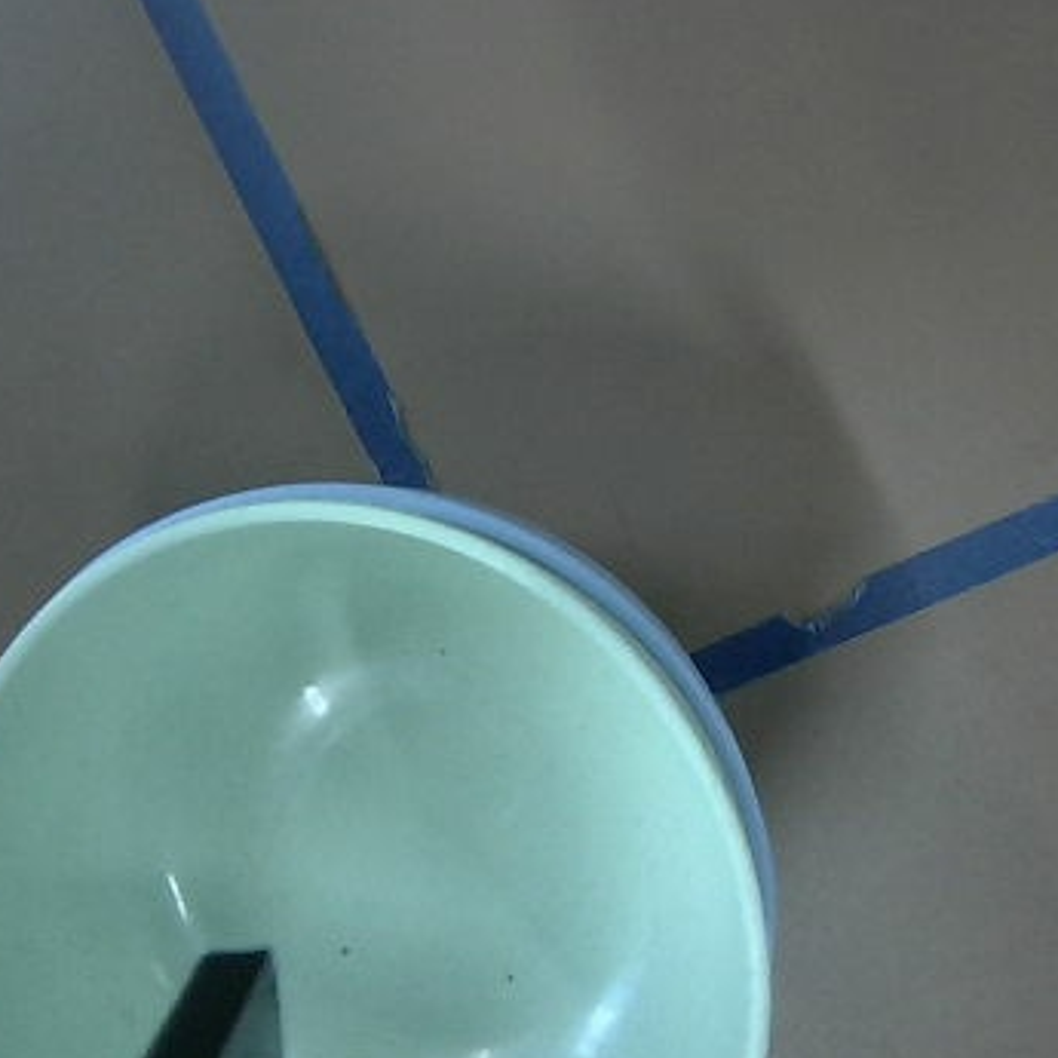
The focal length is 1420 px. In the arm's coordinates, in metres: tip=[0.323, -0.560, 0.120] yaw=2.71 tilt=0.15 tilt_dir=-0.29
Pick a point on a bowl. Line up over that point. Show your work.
Bowl: pixel (335, 734)
Spot straight below the gripper: (728, 843)
Offset right in the image: about -0.079 m
Offset up in the image: about -0.006 m (as if seen from straight overhead; perspective puts the point's pixel above the landing spot)
Image right, in the arm's axes = (cos(yaw), sin(yaw)) = (cos(2.71), sin(2.71)) = (-0.908, 0.418)
Image up, in the arm's axes = (-sin(yaw), cos(yaw)) = (-0.418, -0.908)
Move = offset right * image right + offset up * image up = -0.079 * (-0.908, 0.418) + (-0.006) * (-0.418, -0.908) = (0.074, -0.028) m
Goal = tip + move = (0.323, -0.560) + (0.074, -0.028) = (0.397, -0.588) m
Length of the move = sqrt(0.074^2 + (-0.028)^2) = 0.079 m
Lined up already (within 0.02 m)? 0.079 >= 0.02, so no
